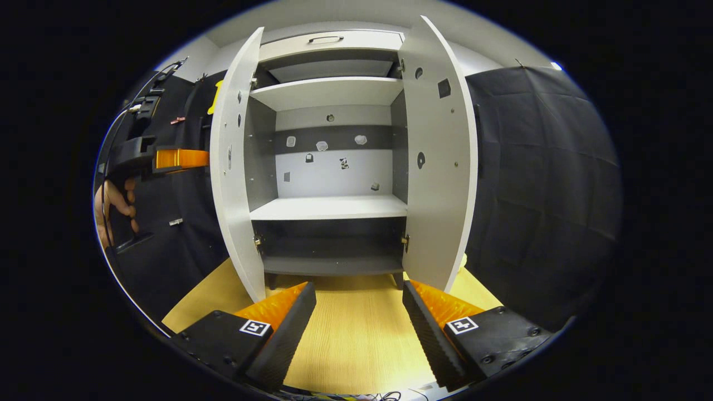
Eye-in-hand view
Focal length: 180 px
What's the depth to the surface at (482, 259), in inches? 35.6
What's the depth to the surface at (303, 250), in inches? 26.2
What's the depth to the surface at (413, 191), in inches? 17.3
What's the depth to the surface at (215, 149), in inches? 10.3
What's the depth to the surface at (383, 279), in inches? 24.8
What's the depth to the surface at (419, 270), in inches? 15.8
